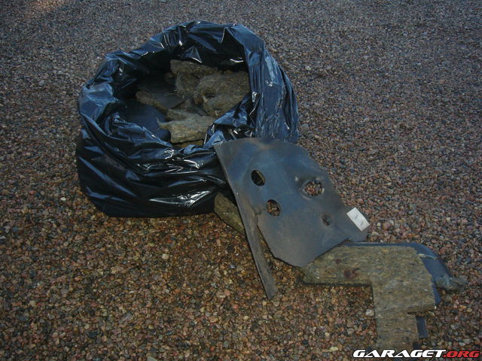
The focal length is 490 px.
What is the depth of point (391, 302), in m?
1.19
